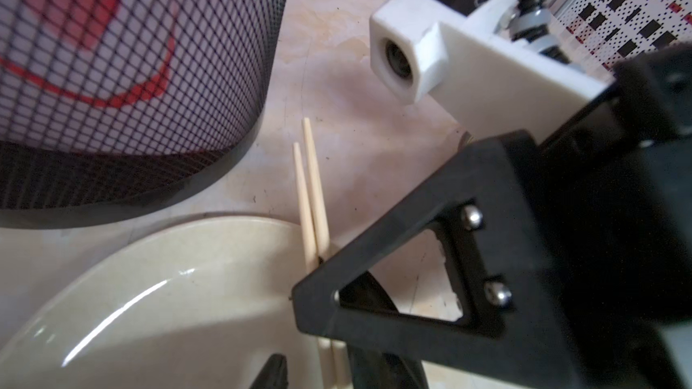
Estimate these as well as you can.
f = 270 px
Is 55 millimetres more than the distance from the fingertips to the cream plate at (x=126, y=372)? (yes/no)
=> No.
